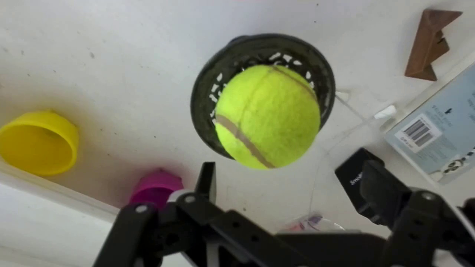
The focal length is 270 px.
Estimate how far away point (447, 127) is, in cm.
31.0
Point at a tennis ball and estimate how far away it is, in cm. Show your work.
Pixel: (268, 110)
Endpoints: (216, 117), (319, 117)
Span in the image = 319 - 216 = 103 px
Actual span ≈ 5.7 cm
Distance = focal length × actual span / span in the image = 270 × 5.7 / 103 = 14.9 cm
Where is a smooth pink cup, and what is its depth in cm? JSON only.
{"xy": [165, 185], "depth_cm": 28.3}
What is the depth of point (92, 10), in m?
0.205
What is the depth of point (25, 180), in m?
0.220
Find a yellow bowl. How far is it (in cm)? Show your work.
Pixel: (40, 135)
Endpoints: (39, 111), (39, 175)
Span in the image = 175 - 111 = 64 px
Actual span ≈ 5.8 cm
Distance = focal length × actual span / span in the image = 270 × 5.8 / 64 = 24.5 cm
